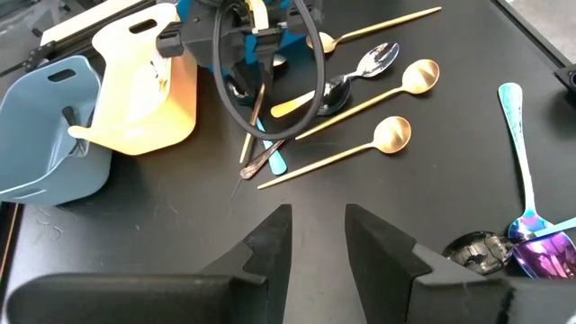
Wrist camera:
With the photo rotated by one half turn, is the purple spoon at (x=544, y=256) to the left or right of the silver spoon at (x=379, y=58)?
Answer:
left
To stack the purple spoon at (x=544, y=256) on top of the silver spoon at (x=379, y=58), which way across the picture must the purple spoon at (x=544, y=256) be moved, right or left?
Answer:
left
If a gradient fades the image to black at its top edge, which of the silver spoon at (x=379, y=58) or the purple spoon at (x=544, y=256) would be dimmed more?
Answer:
the silver spoon
